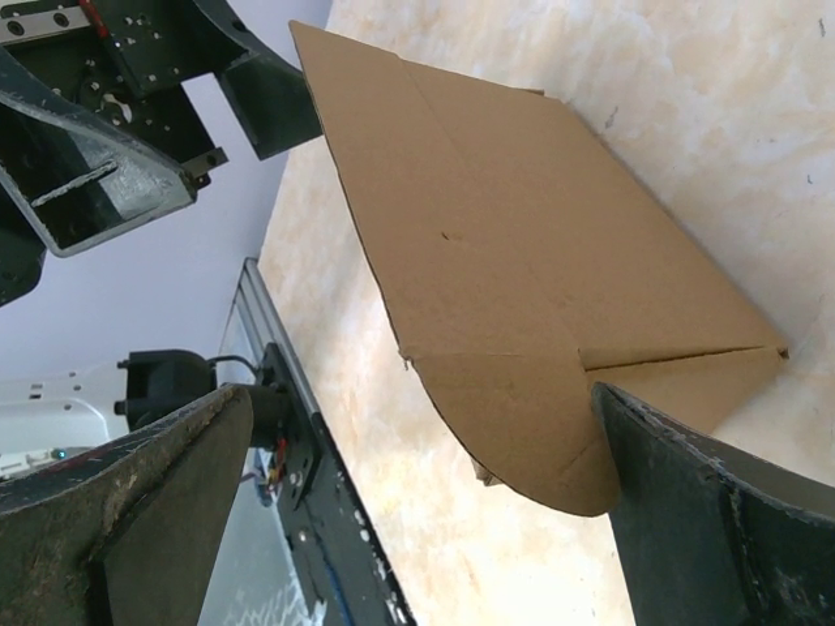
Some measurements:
lateral gap to the paper box at x=555, y=292 (centimeters; count right as positive) ... +3.7
